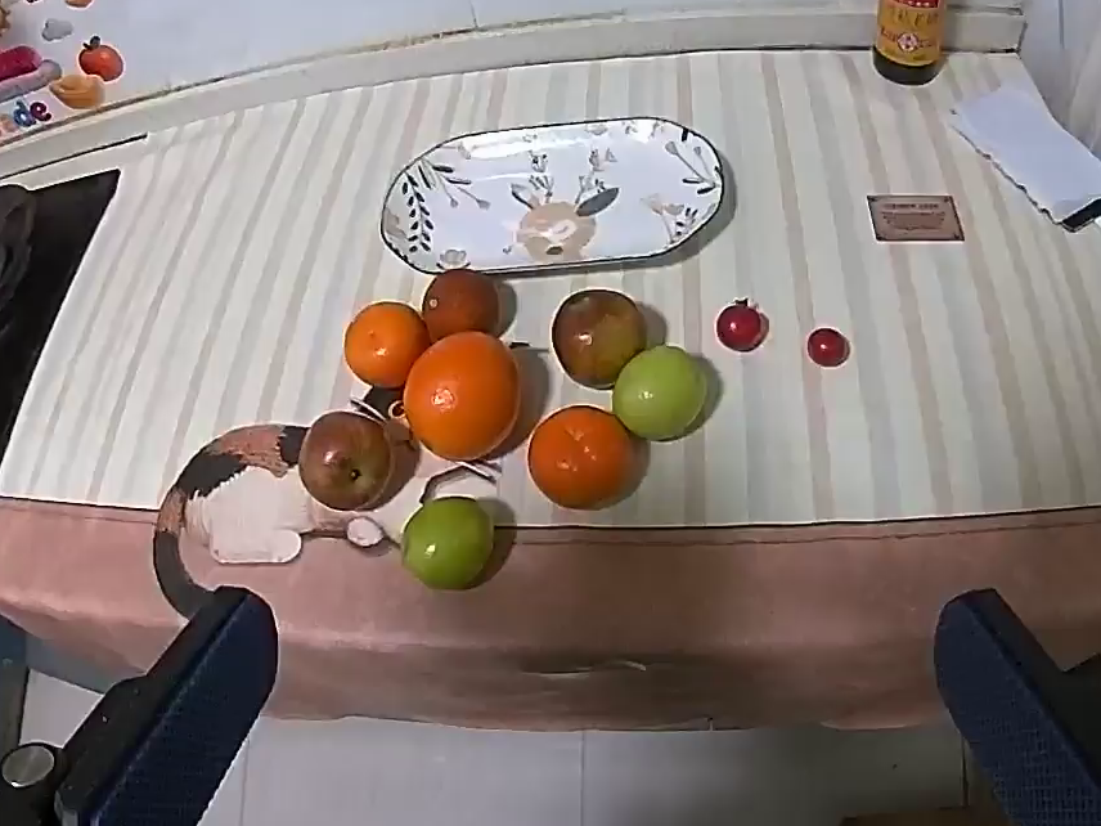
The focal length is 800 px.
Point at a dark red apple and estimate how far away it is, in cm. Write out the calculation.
Pixel: (349, 466)
Endpoints: (345, 412), (345, 510)
Size in pixels = 510 - 412 = 98 px
True size ≈ 6.4 cm
Distance from the camera = focal length * true size / size in pixels = 800 * 6.4 / 98 = 52.2 cm
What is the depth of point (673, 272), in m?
0.593
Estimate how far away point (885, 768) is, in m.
1.047
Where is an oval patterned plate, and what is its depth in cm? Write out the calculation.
Pixel: (584, 192)
Endpoints: (383, 213), (723, 180)
Size in pixels = sqrt((723 - 383)^2 + (213 - 180)^2) = 342 px
True size ≈ 27.8 cm
Distance from the camera = focal length * true size / size in pixels = 800 * 27.8 / 342 = 65.0 cm
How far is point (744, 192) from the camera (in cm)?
62.6
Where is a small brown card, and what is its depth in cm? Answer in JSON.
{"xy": [899, 215], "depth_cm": 59.6}
